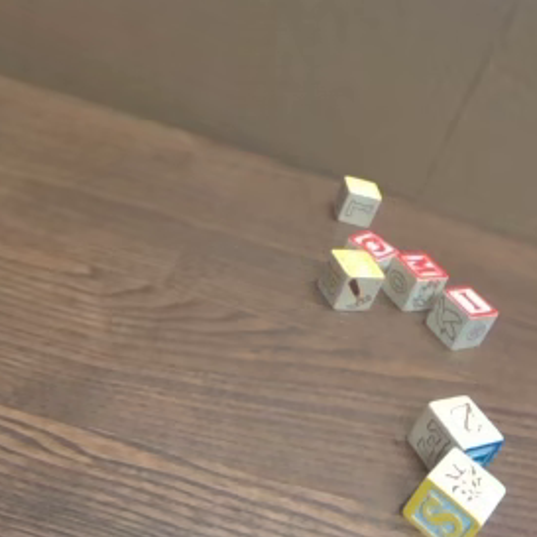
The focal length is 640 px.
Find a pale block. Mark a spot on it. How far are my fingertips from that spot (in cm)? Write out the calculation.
Where the fingertips would meet: pixel (234, 450), depth ≈ 9.5 cm
Pale block: pixel (455, 425), depth ≈ 32.5 cm
Ahead = object depth − fingertip depth = 32.5 − 9.5 = 23.0 cm
Right of the fingertips ≈ 11.0 cm
Down from the fingertips ≈ 6.9 cm
Total distance = √(ahead² + right² + down²) = √(23.0² + 11.0² + 6.9²) = 26.4 cm
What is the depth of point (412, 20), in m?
0.556
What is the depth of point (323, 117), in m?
0.608
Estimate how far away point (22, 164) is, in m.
0.480
